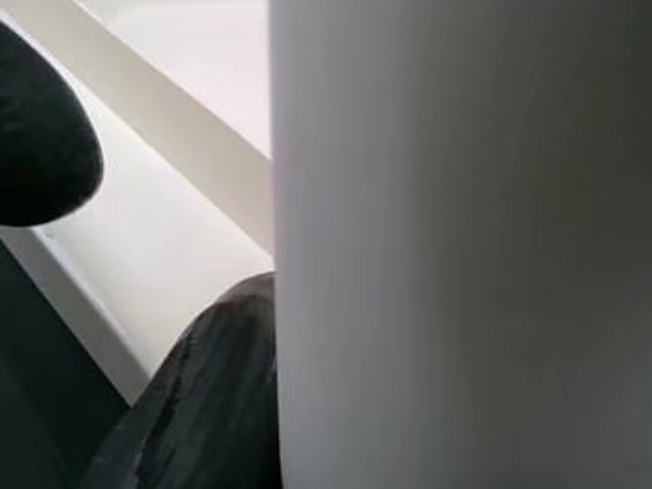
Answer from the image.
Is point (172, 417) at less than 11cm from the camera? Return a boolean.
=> True
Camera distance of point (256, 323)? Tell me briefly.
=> Point (256, 323) lies at roughly 7.2cm from the camera.
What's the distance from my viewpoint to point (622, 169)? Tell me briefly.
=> The distance from the camera to point (622, 169) is 4.7cm.
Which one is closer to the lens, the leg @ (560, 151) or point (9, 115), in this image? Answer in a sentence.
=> Of the leg @ (560, 151) and point (9, 115), nearest the camera position is the leg @ (560, 151).
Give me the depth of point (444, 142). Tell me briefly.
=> In camera coordinates, point (444, 142) has a depth of 4.9cm.
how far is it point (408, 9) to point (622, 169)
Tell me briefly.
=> Straight-line distance, point (408, 9) to point (622, 169): 1.8cm.
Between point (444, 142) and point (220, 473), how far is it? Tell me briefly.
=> Between point (220, 473) and point (444, 142), the distance is 3.2cm.
